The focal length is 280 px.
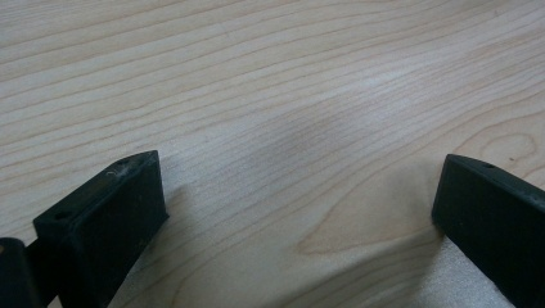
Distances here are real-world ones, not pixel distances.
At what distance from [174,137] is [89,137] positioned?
0.110 feet

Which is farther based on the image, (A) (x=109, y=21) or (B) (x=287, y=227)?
(A) (x=109, y=21)

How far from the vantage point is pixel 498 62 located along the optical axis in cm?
12.6

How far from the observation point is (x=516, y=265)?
0.062 m

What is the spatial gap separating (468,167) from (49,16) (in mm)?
189

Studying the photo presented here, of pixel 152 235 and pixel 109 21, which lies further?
pixel 109 21

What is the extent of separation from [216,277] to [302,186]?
4.2 cm

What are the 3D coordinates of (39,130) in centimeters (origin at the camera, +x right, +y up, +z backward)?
(-9.3, 1.0, -11.0)

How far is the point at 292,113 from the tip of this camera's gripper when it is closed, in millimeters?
24

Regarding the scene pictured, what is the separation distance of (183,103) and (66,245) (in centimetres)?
7.3

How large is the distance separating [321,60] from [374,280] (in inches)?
3.58

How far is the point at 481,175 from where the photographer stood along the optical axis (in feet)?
0.227

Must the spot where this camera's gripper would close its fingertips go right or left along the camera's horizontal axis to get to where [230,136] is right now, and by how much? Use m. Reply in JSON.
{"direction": "left", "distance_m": 0.026}

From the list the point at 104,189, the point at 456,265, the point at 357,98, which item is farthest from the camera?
the point at 357,98

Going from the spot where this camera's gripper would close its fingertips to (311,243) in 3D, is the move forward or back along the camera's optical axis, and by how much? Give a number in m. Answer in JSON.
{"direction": "back", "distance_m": 0.021}

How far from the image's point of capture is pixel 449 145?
0.107 meters

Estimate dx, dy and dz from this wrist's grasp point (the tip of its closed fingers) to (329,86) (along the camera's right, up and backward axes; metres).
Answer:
(0.015, 0.036, -0.006)

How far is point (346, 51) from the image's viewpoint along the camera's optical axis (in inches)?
5.03

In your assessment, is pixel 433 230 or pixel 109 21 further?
pixel 109 21

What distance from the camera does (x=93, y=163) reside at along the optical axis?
0.343 feet

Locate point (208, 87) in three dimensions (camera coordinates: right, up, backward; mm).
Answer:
(-27, 28, -119)

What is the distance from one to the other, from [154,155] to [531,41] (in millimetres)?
172

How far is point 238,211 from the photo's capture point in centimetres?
9.7

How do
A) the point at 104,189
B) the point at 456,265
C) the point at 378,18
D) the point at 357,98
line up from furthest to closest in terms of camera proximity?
the point at 378,18, the point at 357,98, the point at 456,265, the point at 104,189

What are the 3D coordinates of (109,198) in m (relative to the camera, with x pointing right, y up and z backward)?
(-0.037, -0.010, -0.063)

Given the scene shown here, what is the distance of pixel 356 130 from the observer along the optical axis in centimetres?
11.0

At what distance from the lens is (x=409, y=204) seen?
98mm
